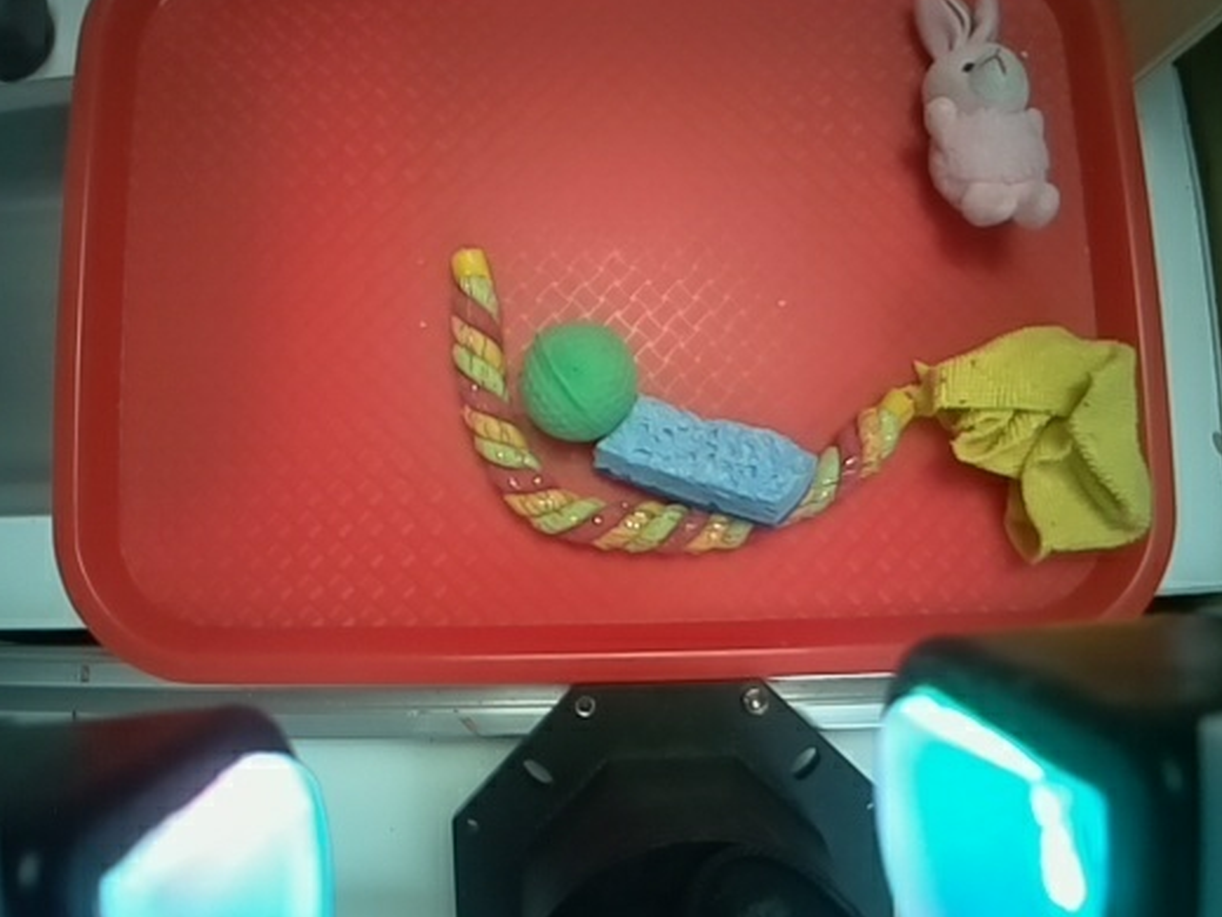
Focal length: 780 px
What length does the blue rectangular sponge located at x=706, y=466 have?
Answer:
6.9 centimetres.
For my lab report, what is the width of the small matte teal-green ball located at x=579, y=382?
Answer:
4.0 centimetres.
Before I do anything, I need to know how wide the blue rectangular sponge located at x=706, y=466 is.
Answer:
3.0 centimetres.
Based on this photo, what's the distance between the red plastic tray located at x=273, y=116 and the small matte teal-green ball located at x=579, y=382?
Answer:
16.3 centimetres.
